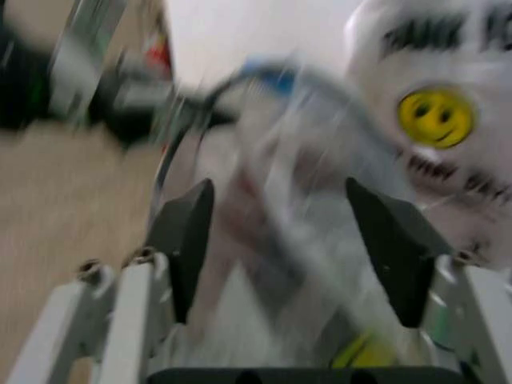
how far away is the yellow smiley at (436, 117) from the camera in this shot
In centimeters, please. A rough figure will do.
37cm
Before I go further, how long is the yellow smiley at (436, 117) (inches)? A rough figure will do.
4in
